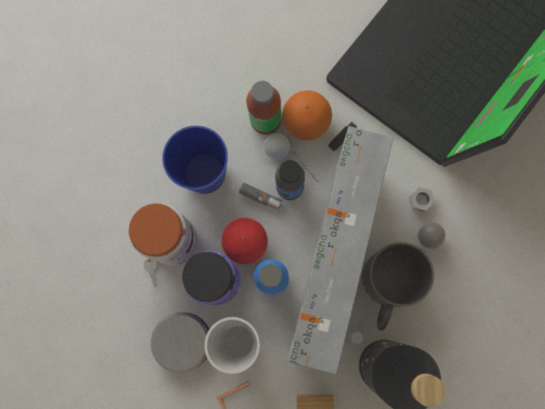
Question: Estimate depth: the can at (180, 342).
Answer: It's roughly 0.899 m from the lens.

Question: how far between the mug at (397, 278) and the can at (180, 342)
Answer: Around 0.330 m, point to point.

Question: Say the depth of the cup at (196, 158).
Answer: Maybe 0.976 m.

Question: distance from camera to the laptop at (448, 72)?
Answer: Somewhere near 0.979 m.

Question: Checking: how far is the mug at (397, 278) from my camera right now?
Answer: I'd estimate 0.936 m.

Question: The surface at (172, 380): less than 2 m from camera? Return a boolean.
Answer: true

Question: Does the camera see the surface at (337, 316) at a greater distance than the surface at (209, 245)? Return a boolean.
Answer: false

